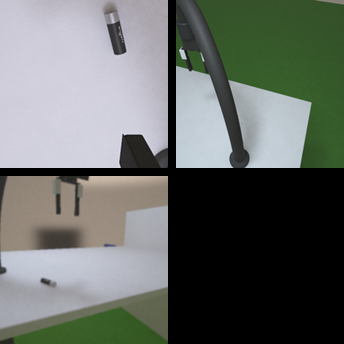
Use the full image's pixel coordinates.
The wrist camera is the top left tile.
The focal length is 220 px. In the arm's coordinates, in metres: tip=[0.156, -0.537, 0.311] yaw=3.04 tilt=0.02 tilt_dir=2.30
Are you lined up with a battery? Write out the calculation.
Battery: pixel (115, 32)
Spot straight below the gripper: (56, 39)
Offset right in the image: about 0.093 m
Offset up in the image: about 0.017 m
Image right, in the arm's axes = (cos(yaw), sin(yaw)) = (cos(3.04), sin(3.04)) = (-0.995, 0.101)
Image up, in the arm's axes = (-sin(yaw), cos(yaw)) = (-0.101, -0.995)
Move = offset right * image right + offset up * image up = 0.093 * (-0.995, 0.101) + 0.017 * (-0.101, -0.995) = (-0.094, -0.008) m
Goal = tip + move = (0.156, -0.537) + (-0.094, -0.008) = (0.062, -0.545) m
Length of the move = sqrt((-0.094)^2 + (-0.008)^2) = 0.094 m
Lined up (within 0.02 m)? 0.094 >= 0.02, so no
